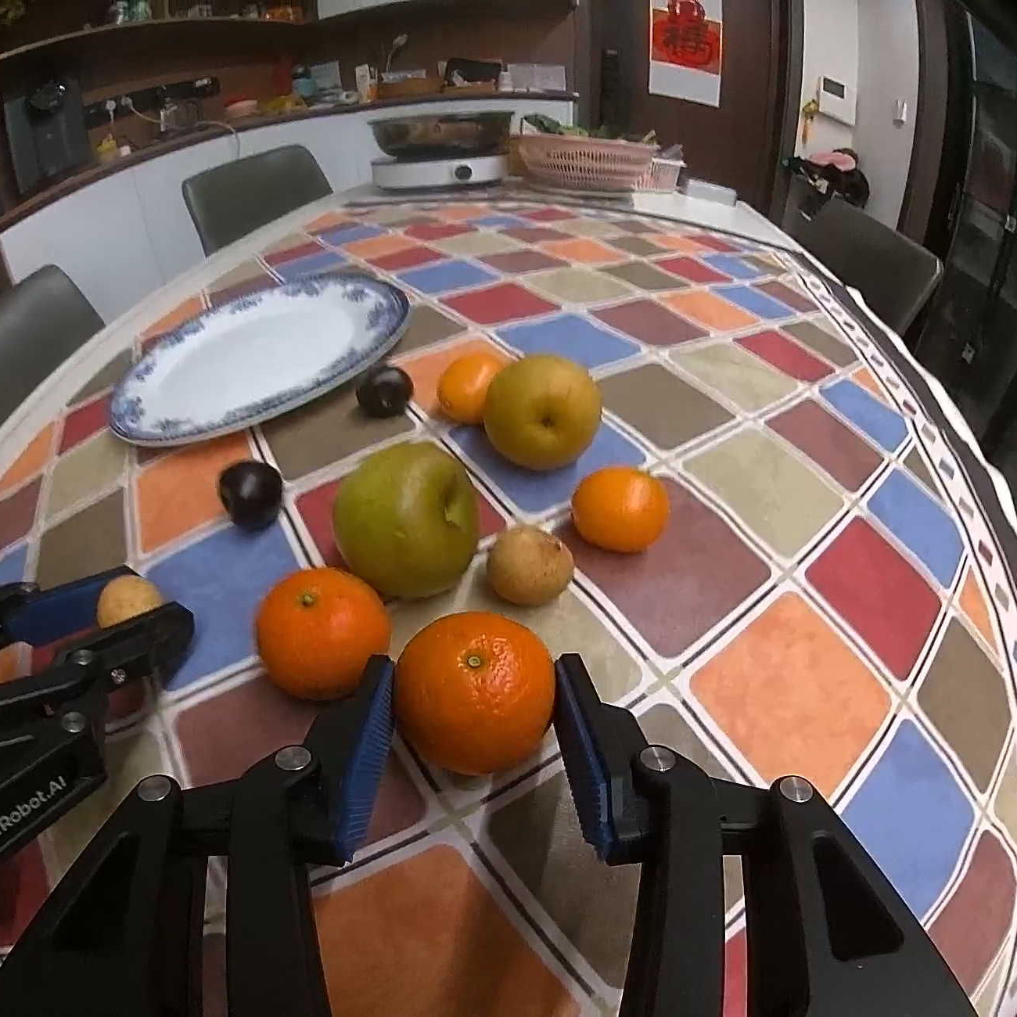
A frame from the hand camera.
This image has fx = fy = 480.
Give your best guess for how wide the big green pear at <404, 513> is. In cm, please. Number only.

4.5

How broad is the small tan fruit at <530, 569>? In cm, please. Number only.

2.7

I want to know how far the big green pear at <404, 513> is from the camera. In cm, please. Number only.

13.6

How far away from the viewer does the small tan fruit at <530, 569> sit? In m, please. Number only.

0.147

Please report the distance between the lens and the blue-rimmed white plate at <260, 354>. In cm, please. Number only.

28.4

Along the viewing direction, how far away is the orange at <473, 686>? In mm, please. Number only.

101

